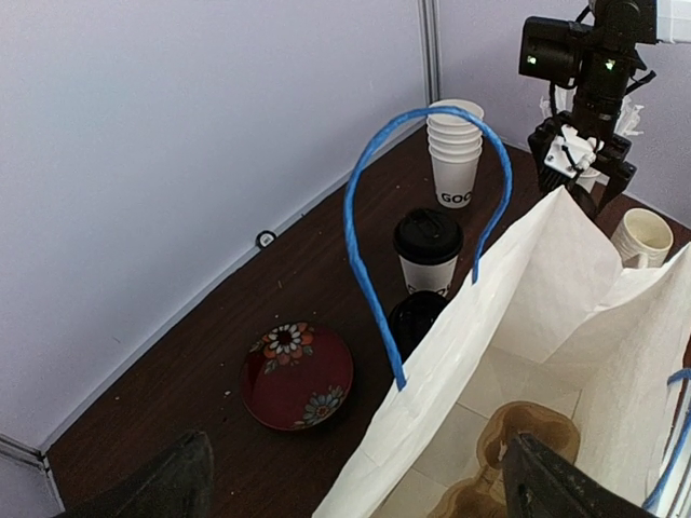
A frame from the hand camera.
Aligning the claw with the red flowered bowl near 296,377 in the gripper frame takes 8.3 centimeters left and 23.5 centimeters down.
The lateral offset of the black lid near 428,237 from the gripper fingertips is 8.2 centimeters right.
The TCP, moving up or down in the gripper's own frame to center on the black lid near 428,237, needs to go 5.5 centimeters down.
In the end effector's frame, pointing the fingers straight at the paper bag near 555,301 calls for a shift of 16.5 centimeters right and 5.0 centimeters down.
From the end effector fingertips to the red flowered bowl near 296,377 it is 39.1 centimeters.
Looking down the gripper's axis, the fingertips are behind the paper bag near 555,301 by 17.7 centimeters.
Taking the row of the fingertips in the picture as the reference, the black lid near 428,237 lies above it.
